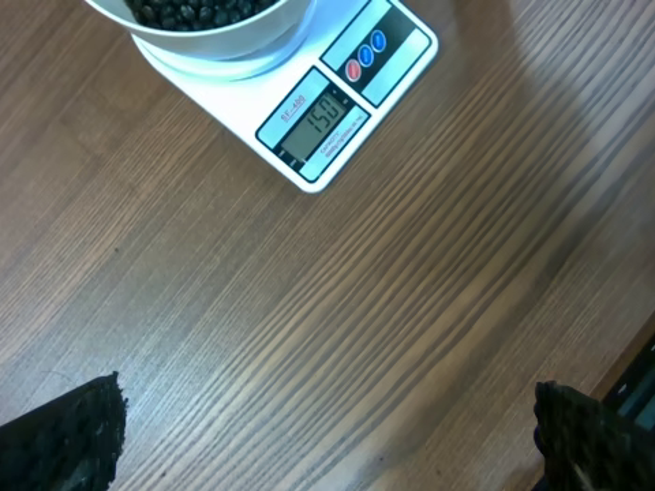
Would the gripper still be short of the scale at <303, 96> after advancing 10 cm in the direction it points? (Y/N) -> Y
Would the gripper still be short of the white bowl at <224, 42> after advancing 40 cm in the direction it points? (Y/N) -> N
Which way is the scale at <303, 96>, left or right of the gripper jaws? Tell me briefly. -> Confirmed: left.
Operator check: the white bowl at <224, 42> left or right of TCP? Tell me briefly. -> Left, as far as I can tell.
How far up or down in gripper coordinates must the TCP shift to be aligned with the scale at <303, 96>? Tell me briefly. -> Go 3.0 cm up.
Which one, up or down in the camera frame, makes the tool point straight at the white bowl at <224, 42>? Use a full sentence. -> Shift up, then it points at the white bowl at <224, 42>.
